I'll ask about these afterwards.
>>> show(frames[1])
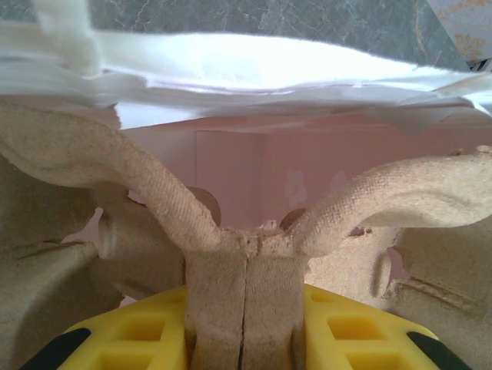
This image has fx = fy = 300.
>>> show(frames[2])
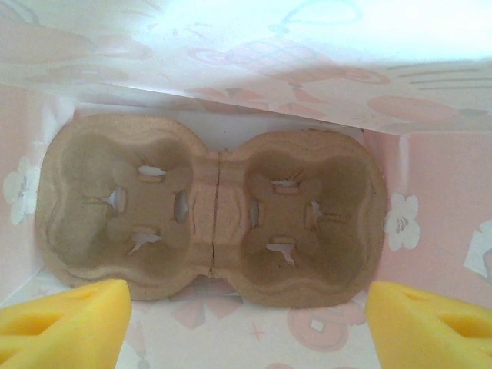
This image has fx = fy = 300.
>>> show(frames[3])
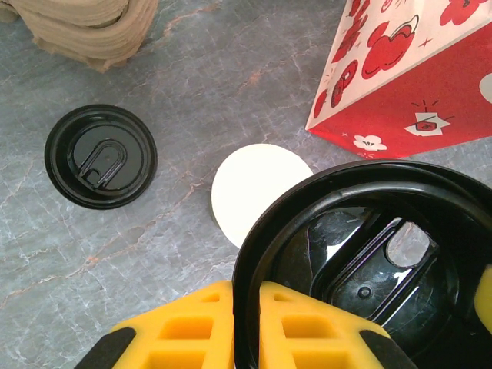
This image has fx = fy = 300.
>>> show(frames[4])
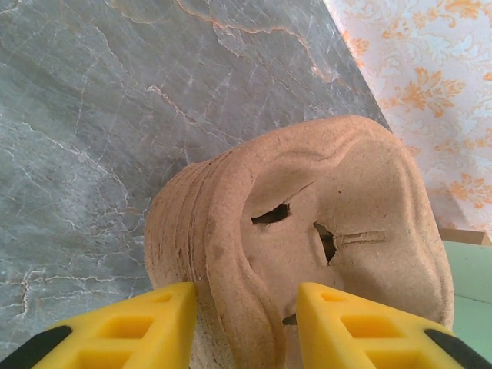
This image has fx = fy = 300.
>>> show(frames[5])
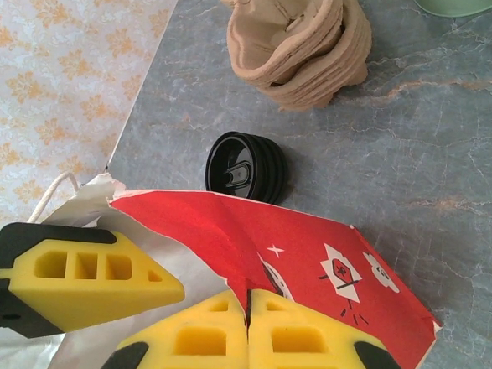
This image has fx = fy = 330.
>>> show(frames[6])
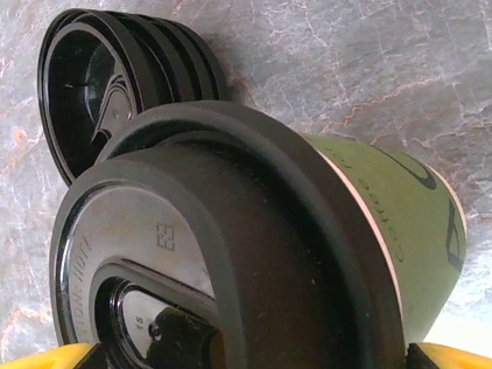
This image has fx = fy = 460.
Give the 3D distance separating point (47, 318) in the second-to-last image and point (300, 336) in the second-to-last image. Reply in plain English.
About 114 mm, straight-line.
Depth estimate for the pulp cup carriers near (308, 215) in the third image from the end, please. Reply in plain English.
Close to 136 mm.
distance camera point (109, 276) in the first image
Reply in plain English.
Point (109, 276) in the first image sits about 115 mm away.
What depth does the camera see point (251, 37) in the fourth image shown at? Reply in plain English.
218 mm from the camera.
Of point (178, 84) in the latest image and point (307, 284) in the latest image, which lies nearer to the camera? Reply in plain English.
Looks like point (307, 284) in the latest image.
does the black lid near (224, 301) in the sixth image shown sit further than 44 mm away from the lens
Yep
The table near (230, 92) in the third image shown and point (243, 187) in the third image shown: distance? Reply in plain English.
Around 166 mm, point to point.
